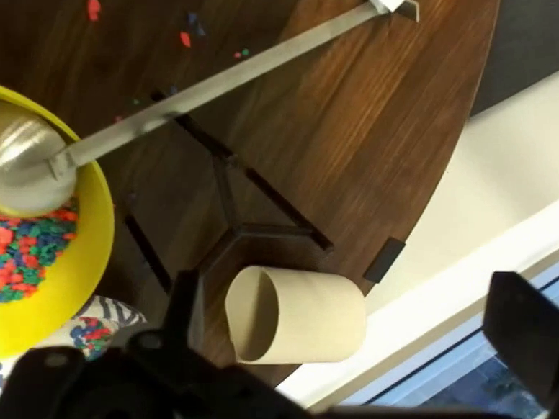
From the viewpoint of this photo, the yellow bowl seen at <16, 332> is 31.0 centimeters away.
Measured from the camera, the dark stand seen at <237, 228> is 30.5 centimeters away.
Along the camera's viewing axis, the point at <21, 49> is 29.1 centimeters out.
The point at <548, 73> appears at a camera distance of 126.3 centimeters.
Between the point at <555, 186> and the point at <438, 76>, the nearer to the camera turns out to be the point at <438, 76>.
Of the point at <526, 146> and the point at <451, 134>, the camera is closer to the point at <451, 134>.
